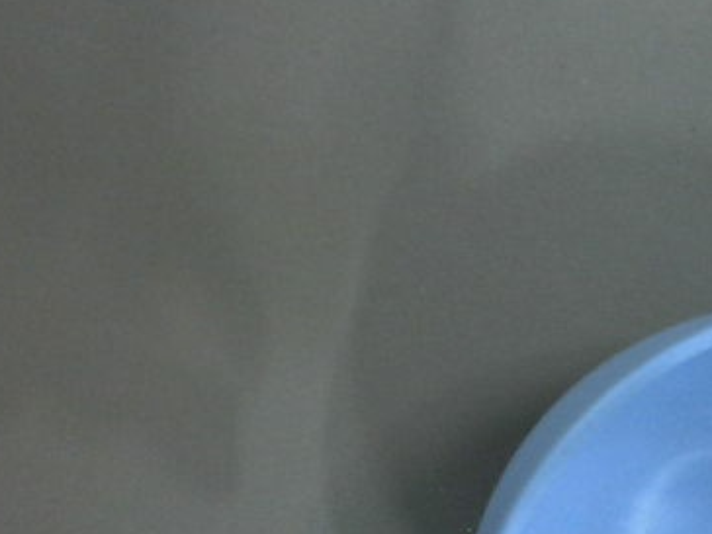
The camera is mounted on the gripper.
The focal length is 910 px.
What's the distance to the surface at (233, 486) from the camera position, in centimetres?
20.9 cm.
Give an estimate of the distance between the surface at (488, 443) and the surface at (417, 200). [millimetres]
59 mm.
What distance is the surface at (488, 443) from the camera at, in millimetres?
212 mm.
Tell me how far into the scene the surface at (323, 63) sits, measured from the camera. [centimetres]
19.9 cm.
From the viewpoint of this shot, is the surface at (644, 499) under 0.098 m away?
No.
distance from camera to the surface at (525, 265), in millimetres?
208 mm.
